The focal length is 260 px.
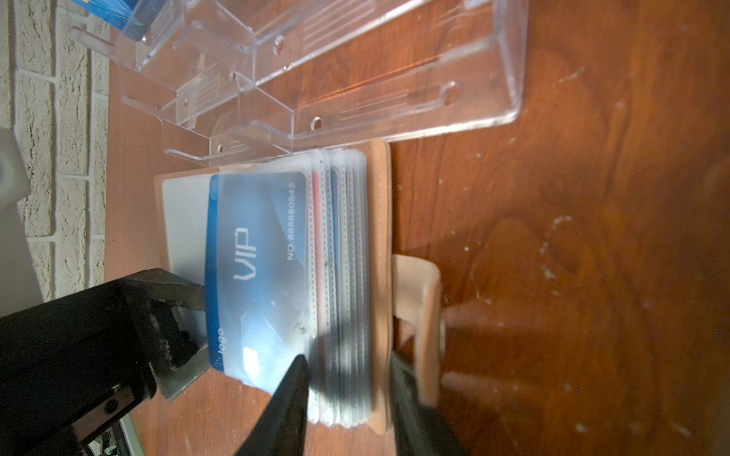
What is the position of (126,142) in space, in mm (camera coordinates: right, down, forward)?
(-320, -107, 363)

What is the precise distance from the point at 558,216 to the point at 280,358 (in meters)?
0.096

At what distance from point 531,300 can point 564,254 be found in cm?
1.4

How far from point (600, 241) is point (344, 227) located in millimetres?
66

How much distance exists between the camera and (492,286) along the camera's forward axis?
0.075 m

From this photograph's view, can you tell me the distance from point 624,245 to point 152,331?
19.8 centimetres

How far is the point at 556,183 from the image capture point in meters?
0.066

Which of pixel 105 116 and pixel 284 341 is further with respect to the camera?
pixel 105 116

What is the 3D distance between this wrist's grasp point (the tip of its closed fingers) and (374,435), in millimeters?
30

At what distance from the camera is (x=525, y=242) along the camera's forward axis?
0.070m

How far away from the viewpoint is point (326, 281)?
0.275 feet

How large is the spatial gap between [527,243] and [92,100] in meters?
0.729

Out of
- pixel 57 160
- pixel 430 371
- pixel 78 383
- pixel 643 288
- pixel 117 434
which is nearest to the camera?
pixel 643 288

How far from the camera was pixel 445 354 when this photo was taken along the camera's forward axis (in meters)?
0.084

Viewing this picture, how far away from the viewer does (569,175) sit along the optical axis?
0.064m

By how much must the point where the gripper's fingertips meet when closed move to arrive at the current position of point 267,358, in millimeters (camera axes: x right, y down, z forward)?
(-33, -3, 2)

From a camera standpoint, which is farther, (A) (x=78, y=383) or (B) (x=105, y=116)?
(B) (x=105, y=116)

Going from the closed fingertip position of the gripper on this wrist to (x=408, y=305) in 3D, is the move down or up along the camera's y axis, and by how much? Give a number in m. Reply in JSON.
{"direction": "up", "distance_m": 0.025}

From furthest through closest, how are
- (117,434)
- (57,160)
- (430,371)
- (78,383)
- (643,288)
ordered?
(57,160) > (117,434) > (78,383) > (430,371) > (643,288)

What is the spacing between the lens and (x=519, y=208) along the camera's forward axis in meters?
0.071

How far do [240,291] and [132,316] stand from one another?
0.100 meters

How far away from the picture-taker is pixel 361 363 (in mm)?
88

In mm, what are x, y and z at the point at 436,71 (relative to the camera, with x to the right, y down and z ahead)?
(28, -46, 84)

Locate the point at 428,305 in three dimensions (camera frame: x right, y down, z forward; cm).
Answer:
(2.5, 2.5, 8.4)

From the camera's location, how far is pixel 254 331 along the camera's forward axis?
3.90 inches

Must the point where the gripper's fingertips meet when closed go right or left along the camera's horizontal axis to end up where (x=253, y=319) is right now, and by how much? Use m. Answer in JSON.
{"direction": "left", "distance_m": 0.039}
